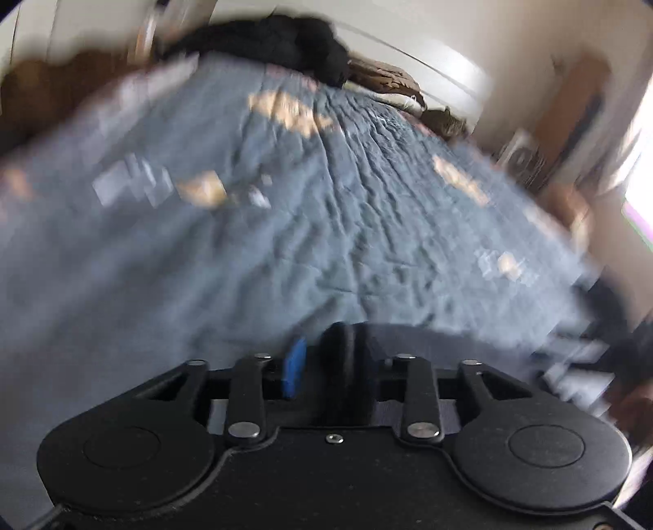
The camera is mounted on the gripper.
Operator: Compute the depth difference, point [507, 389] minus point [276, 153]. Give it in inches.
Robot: -14.3
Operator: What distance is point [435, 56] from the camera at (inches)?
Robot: 53.6
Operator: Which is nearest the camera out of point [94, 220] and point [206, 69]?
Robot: point [94, 220]
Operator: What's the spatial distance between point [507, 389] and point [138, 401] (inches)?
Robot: 4.1
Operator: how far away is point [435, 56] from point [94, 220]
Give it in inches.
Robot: 71.8
